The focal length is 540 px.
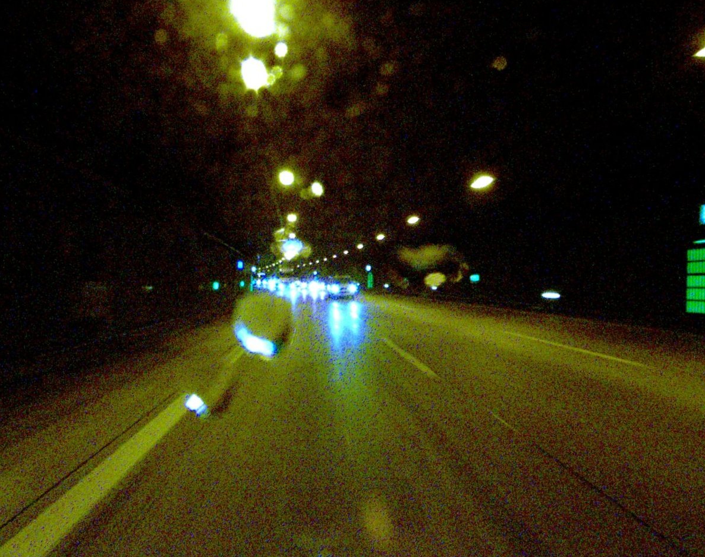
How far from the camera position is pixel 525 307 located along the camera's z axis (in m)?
24.6

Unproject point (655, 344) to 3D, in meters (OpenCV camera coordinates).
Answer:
(6.50, 1.43, 12.17)

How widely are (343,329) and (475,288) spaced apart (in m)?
18.7

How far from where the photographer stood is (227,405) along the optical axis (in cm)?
741

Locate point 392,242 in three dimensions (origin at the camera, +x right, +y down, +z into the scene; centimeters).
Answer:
(359, -335, 5205)

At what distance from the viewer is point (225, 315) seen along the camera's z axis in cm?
2781

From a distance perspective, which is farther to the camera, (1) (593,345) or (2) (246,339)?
(2) (246,339)

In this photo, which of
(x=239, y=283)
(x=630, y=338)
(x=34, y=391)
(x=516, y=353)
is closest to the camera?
(x=34, y=391)

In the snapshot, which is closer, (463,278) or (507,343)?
(507,343)

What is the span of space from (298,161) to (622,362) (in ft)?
31.9

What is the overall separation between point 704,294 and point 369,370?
10.7 m

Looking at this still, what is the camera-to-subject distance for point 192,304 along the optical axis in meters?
24.9

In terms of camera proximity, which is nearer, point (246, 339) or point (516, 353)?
point (516, 353)

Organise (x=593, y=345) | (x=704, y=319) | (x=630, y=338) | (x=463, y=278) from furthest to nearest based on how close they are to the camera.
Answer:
1. (x=463, y=278)
2. (x=704, y=319)
3. (x=630, y=338)
4. (x=593, y=345)

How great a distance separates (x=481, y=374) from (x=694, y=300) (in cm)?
984

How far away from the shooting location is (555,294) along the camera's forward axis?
24.1 m

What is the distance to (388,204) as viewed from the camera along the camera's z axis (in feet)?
81.3

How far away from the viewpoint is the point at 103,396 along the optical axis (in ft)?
26.7

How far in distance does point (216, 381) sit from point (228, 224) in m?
24.9

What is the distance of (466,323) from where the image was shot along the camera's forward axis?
18704 millimetres

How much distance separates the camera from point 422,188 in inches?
807

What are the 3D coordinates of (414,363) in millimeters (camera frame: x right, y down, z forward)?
(1145, 1651, 10557)

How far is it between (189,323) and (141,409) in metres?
14.2
